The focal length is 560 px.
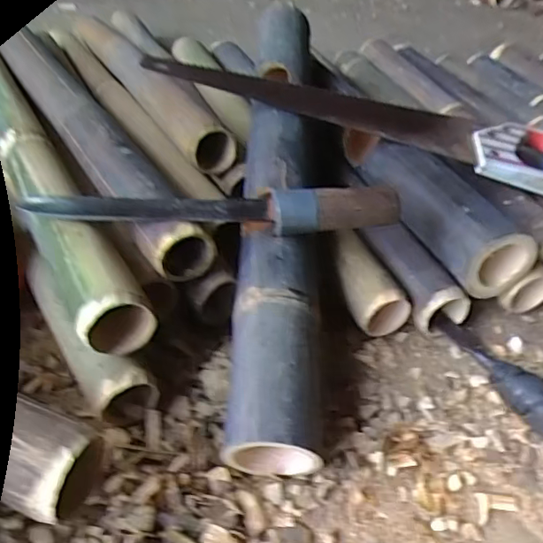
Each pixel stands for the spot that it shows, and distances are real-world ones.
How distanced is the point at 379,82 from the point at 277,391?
61.9 centimetres

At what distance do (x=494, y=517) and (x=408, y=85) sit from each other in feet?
2.115

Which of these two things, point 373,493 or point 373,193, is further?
point 373,193

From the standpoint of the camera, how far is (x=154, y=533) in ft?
1.270

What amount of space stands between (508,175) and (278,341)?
0.350m

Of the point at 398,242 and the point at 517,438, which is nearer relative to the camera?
the point at 517,438

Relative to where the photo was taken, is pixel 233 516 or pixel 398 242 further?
pixel 398 242

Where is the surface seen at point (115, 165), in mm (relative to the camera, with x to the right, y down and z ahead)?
(-152, -103, 547)

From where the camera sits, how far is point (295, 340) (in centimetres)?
43.7

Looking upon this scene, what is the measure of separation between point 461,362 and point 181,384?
0.262 metres

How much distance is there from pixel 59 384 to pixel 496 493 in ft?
1.215

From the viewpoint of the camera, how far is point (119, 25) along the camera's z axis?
105.8 centimetres

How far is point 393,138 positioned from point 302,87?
12.5cm

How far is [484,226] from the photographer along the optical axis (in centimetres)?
50.5

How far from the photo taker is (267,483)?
428mm

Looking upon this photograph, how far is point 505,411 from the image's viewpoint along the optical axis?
19.27 inches

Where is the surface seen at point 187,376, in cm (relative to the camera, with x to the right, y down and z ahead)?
(-7.5, 9.3, 49.6)

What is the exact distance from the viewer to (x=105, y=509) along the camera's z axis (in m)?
0.403

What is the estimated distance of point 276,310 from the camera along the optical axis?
1.476ft

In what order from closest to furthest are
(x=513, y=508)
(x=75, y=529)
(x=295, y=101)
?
(x=75, y=529) < (x=513, y=508) < (x=295, y=101)

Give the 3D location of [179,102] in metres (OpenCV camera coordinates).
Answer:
(-0.111, -0.203, 0.674)

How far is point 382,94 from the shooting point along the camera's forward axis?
0.868 metres

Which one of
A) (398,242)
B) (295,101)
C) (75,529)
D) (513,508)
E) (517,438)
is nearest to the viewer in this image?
(75,529)
